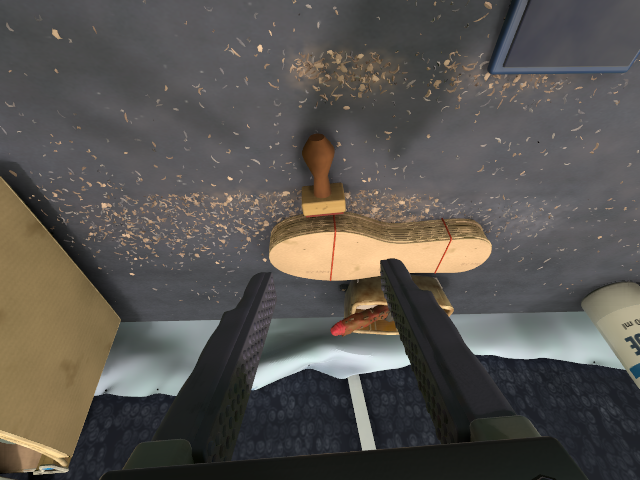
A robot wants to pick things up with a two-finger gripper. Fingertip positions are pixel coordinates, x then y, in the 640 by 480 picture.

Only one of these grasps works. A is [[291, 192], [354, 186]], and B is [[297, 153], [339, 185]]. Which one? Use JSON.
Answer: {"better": "A", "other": "too_narrow"}

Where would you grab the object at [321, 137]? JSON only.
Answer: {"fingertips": [[297, 172], [342, 168]]}

